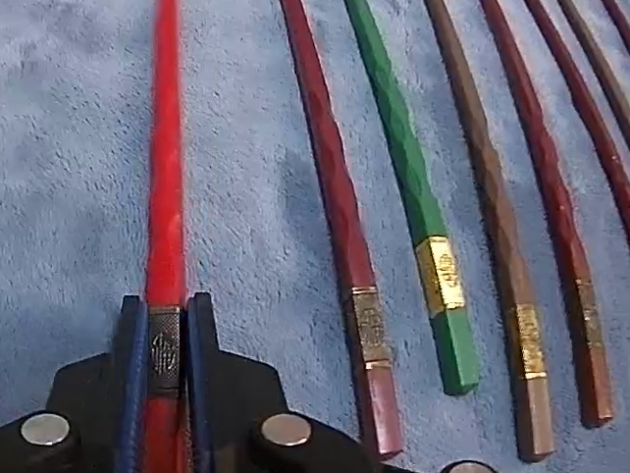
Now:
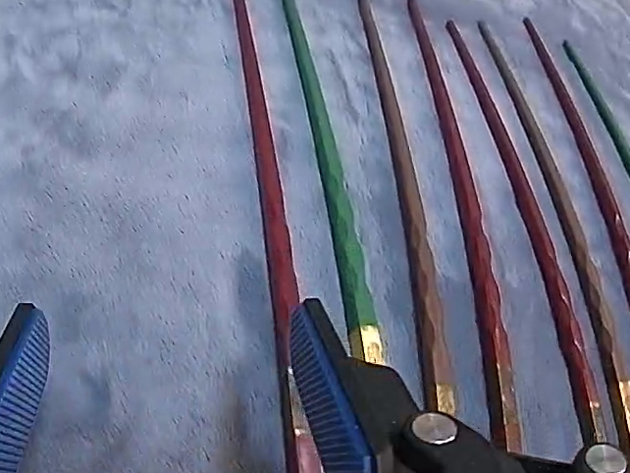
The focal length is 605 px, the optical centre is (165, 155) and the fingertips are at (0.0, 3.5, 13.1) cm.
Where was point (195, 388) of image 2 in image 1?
[243, 317]
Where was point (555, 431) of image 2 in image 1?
out of view
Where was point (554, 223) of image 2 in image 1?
[614, 126]
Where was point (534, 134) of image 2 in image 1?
[582, 33]
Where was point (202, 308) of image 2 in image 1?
[245, 221]
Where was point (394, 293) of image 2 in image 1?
[460, 199]
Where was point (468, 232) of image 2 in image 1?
[530, 132]
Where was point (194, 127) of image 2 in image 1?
[219, 16]
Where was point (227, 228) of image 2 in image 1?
[266, 127]
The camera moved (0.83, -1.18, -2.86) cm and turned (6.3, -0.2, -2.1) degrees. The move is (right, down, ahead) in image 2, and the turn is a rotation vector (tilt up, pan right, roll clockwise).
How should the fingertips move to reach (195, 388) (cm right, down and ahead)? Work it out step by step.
In image 1: (243, 317)
Lens distortion: small
With the camera's turn undone = (243, 317) rotated by (-6.3, 0.2, 2.1) degrees = (241, 394)
Shift in x = 241 - 195 = 46 px
Pixels from centre = 241 - 165 = 76 px
Depth = (focal length * move right - pixels from centre * move ahead) / shift = (605 * 0.83 - 76 * (-2.86)) / 46 = (502.15 - (-217.36)) / 46 = 719.51 / 46 = 15.6 cm
Right of the camera: about 0.8 cm
Down from the camera: about 6.3 cm
From the fingertips = (right, down, depth) - fingertips = (0.8, 6.3, 15.6) - (0.0, 3.5, 13.1) = (0.8, 2.8, 2.5) cm
Would the fingertips close on that exact spot? no
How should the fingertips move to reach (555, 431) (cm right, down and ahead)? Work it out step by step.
In image 1: out of view, so can't triangulate
Estimated depth: about 14.4 cm
Right of the camera: about 12.1 cm
Down from the camera: about 8.6 cm
From the fingertips = (right, down, depth) - fingertips = (12.1, 8.6, 14.4) - (0.0, 3.5, 13.1) = (12.1, 5.1, 1.3) cm
Would the fingertips close on that exact spot? no
